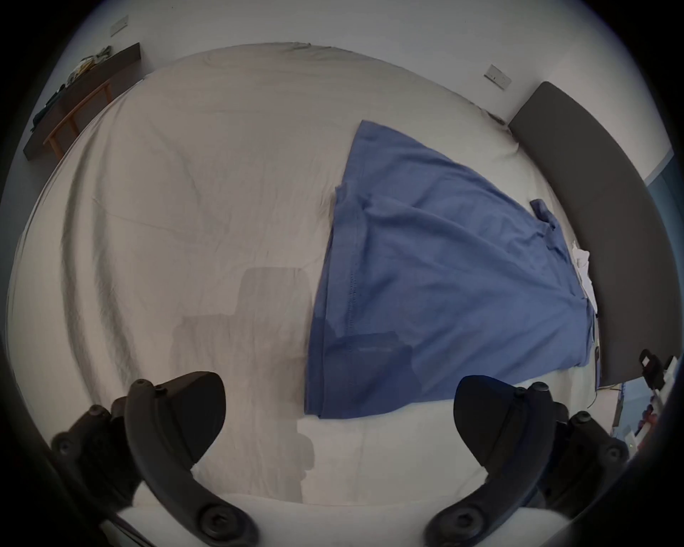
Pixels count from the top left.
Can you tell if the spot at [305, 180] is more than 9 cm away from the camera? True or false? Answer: true
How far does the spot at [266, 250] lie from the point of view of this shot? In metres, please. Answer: The spot at [266, 250] sits about 0.152 m away.
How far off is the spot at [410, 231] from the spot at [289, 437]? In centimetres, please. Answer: Roughly 20.7 cm in a straight line.
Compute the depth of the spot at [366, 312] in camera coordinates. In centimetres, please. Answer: It's roughly 15.4 cm from the lens.
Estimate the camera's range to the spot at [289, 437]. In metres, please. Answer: Its depth is about 0.110 m.
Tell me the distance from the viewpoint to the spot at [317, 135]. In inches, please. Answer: About 8.6 in from the camera.
